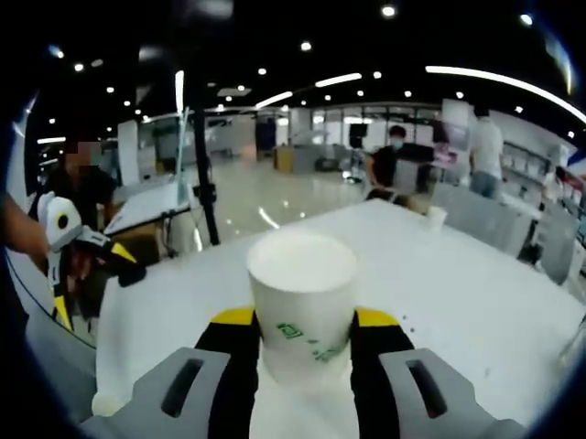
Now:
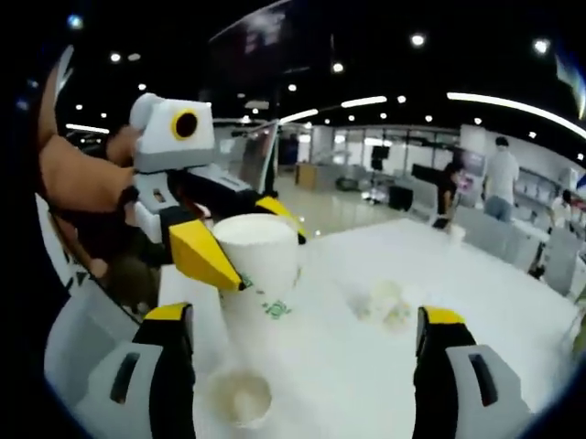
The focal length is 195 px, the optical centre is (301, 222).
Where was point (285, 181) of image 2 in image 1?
[264, 166]
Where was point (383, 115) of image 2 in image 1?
[360, 93]
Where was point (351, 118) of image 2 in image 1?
[327, 98]
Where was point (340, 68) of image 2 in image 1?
[308, 46]
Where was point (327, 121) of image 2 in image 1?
[303, 102]
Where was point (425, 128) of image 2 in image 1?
[405, 104]
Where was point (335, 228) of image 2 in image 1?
[312, 211]
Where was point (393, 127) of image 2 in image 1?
[371, 104]
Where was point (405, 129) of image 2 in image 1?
[384, 106]
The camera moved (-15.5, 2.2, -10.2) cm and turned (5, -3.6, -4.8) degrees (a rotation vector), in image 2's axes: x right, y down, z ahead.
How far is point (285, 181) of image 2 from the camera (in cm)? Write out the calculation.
Match in image 1: (264, 166)
Lens distortion: small
With the camera's turn undone = (264, 166) rotated by (-5, 3.6, 4.8) degrees = (281, 182)
Parallax in x = 281 - 285 = -4 px, too small to triangulate
Depth ≈ 634.7 cm
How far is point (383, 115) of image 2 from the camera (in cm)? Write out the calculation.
Match in image 1: (360, 93)
Lens distortion: too large to triangulate
Depth ≈ 471.6 cm
